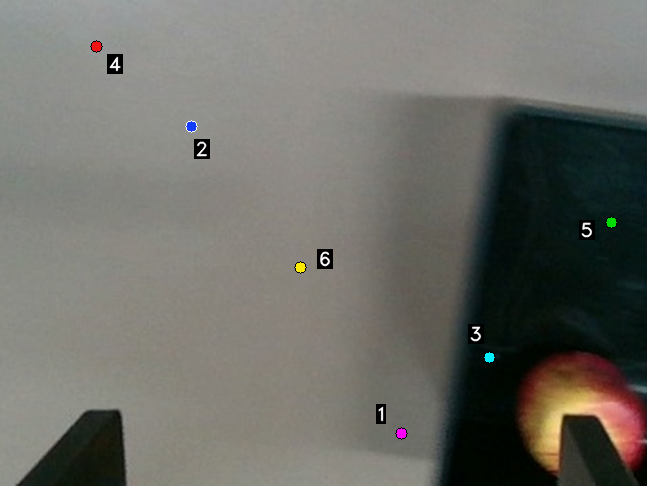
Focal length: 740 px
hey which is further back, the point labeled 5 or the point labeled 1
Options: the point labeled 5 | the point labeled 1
the point labeled 1
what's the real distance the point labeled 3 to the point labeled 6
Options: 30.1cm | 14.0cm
14.0cm
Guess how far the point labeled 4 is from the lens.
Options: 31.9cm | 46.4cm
46.4cm
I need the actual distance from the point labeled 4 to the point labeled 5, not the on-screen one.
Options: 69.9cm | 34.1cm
34.1cm
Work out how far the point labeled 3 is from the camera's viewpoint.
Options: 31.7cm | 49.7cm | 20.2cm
49.7cm
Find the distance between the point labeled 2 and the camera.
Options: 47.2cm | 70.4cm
47.2cm
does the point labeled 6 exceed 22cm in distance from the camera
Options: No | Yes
Yes
